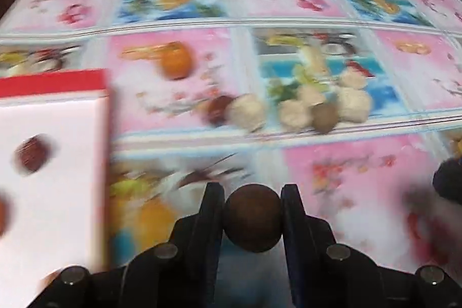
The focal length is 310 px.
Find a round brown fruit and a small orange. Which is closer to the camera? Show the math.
Round brown fruit: at (251, 218), depth ≈ 10.5 cm
Small orange: at (175, 55), depth ≈ 24.2 cm
Compare the depths: 10.5 < 24.2
Answer: round brown fruit
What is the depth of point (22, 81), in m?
0.200
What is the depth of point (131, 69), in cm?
26.2
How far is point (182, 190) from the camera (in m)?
0.190
